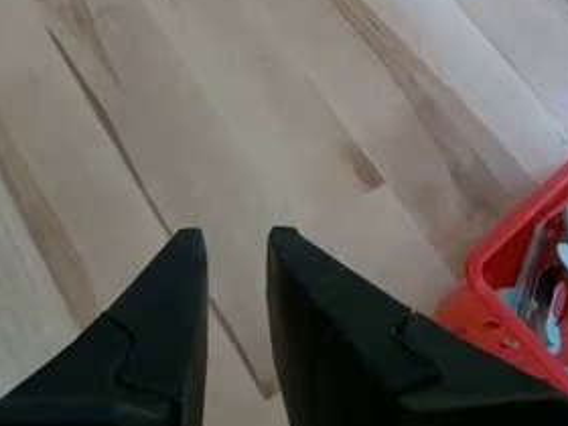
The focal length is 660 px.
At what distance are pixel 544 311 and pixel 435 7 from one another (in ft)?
0.481

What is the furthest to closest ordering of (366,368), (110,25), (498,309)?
(110,25) > (498,309) > (366,368)

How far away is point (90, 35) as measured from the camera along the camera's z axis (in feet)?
0.859

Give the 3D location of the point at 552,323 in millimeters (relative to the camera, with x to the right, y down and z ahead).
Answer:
(88, 36, 239)

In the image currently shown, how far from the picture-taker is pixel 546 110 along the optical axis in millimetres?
303

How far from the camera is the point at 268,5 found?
0.289 meters

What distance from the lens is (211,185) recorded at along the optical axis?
0.827 ft

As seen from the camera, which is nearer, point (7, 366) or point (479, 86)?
point (7, 366)

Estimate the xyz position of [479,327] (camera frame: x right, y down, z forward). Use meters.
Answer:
(0.063, 0.037, 0.233)

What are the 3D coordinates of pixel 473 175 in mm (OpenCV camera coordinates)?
(75, -16, 282)

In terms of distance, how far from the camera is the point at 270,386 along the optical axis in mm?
231

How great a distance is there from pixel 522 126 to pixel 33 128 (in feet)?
0.666

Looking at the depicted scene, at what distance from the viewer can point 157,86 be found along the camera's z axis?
261 millimetres

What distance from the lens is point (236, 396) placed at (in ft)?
0.744

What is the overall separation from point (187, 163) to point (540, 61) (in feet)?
0.559

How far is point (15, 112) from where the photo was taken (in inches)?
9.53

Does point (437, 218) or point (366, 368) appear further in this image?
point (437, 218)

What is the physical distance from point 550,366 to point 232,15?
0.179m

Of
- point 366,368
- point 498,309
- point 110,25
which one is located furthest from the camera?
point 110,25

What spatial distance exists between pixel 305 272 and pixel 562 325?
18.3 centimetres

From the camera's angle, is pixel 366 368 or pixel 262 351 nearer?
pixel 366 368

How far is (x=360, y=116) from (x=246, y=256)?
0.079m

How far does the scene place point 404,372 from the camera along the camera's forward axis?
0.068m
